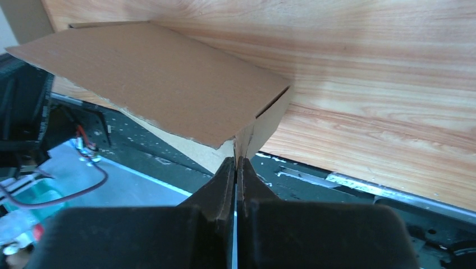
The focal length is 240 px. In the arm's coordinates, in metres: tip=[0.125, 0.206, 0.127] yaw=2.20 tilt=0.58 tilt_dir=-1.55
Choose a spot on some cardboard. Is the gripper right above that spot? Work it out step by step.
Cardboard: at (207, 100)
Going straight down, the gripper lands at: (286, 95)
Error right in the image ≈ -0.022 m
Error up in the image ≈ 0.031 m (as if seen from straight overhead; perspective puts the point's pixel below the landing spot)
Image right, in the arm's axes = (cos(yaw), sin(yaw)) = (cos(2.20), sin(2.20)) = (-0.589, 0.808)
Image up, in the arm's axes = (-sin(yaw), cos(yaw)) = (-0.808, -0.589)
Move = error right · image right + error up · image up = -0.022 · (-0.589, 0.808) + 0.031 · (-0.808, -0.589) = (-0.012, -0.036) m
Goal = tip + move = (0.125, 0.206) + (-0.012, -0.036) = (0.113, 0.170) m
Distance to move = √((-0.012)² + (-0.036)²) = 0.038 m
Lined up (within 0.02 m)? 0.038 ≥ 0.02, so no
